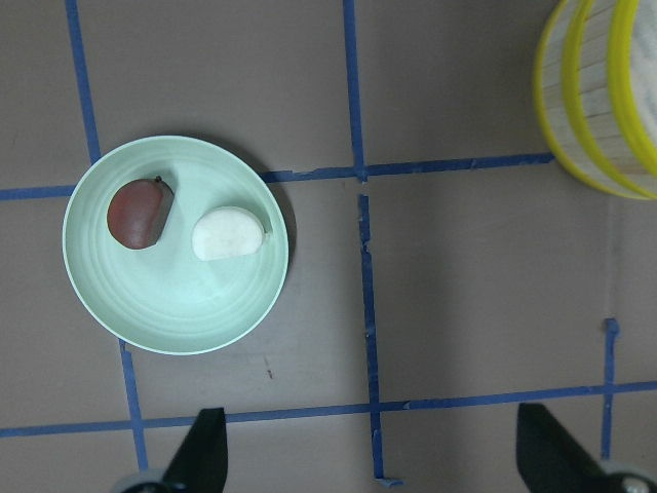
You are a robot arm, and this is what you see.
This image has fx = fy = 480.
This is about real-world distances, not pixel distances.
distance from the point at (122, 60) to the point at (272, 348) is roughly 11.8 in
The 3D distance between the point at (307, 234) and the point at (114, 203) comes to 6.7 in.
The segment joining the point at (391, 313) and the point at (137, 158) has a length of 10.9 in.
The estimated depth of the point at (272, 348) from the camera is 18.6 in.
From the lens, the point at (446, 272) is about 18.2 in away.
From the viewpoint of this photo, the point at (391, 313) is 18.5 in away.
